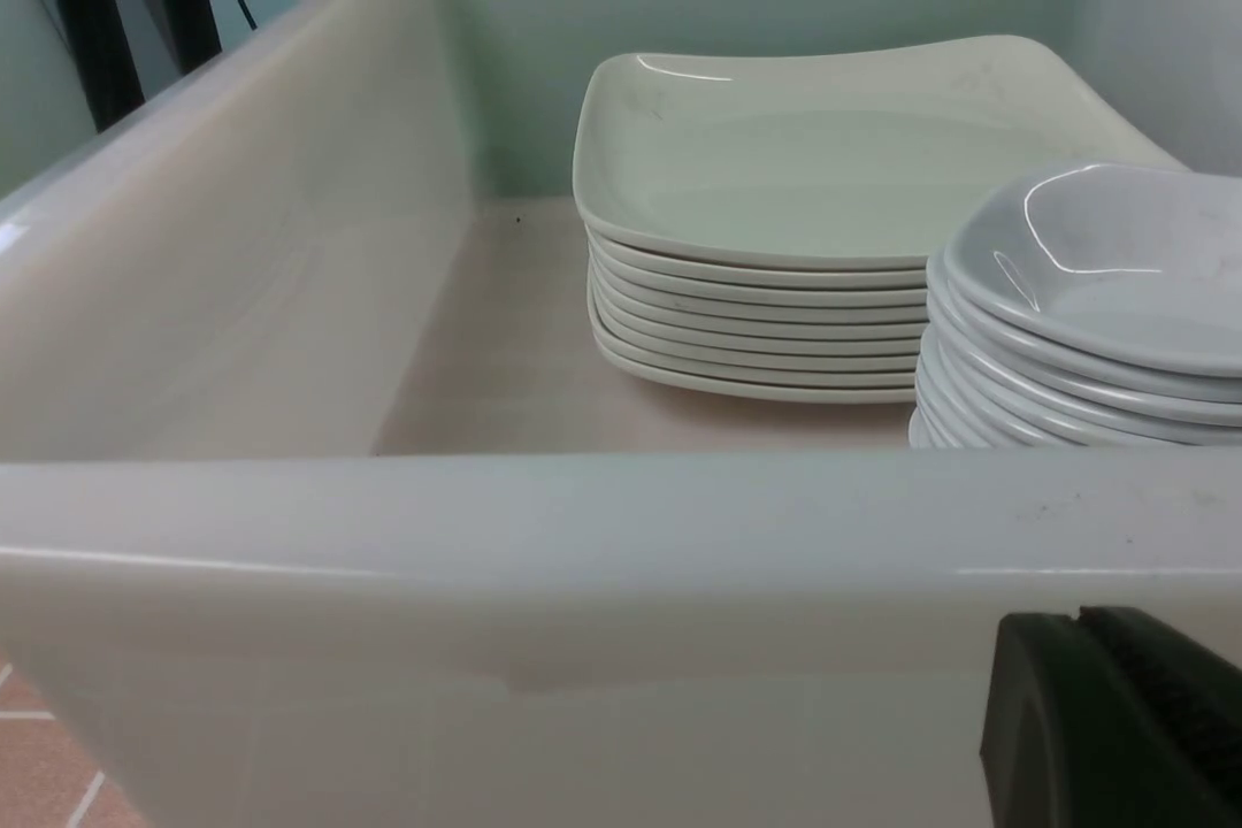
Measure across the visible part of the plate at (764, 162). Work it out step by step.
Real size ≈ 25.1 cm
Opposite edges: (573, 171), (1150, 142)
Size in pixels = √((1150 − 573)² + (171 − 142)²) = 578 px
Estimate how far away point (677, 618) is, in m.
0.12
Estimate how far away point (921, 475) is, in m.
0.13
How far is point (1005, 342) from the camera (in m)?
0.26
